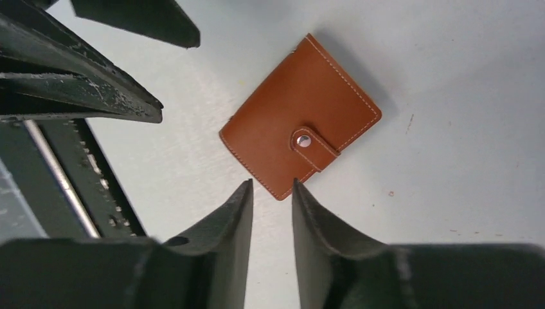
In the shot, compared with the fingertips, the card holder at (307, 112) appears higher.
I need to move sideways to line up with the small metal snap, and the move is 2.3 centimeters to the right.
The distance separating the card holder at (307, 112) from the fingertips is 7.4 centimeters.
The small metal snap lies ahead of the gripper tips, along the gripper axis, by 5.5 centimeters.
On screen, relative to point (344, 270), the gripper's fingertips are higher.
